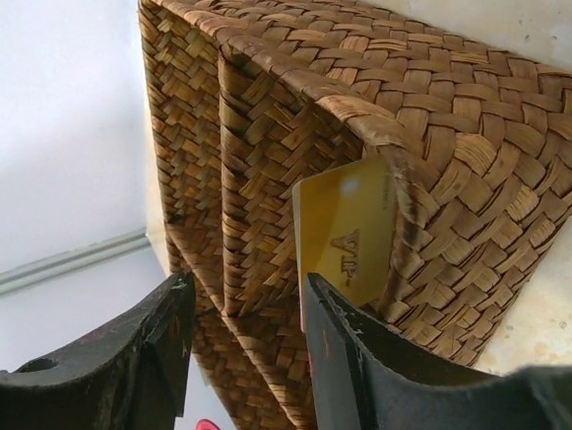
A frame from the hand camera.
> Fingertips: closer than 0.17 m to the wicker basket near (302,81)? True or false?
True.
